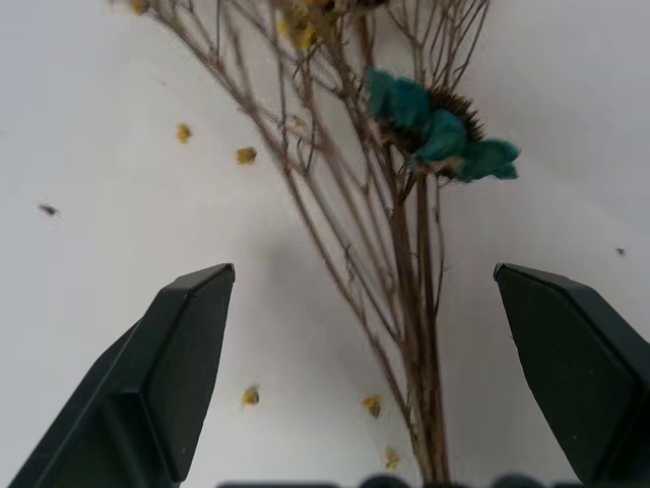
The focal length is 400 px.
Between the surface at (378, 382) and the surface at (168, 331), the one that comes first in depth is the surface at (168, 331).
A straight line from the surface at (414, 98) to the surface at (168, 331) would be 8.2 centimeters long.
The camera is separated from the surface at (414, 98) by 10.4 centimeters.
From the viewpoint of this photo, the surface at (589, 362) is 6.9 centimeters away.
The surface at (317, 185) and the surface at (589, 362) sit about 9.6 centimeters from each other.
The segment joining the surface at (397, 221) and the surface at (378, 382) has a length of 5.3 centimeters.
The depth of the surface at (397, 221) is 13.5 centimeters.
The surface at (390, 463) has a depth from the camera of 12.1 centimeters.
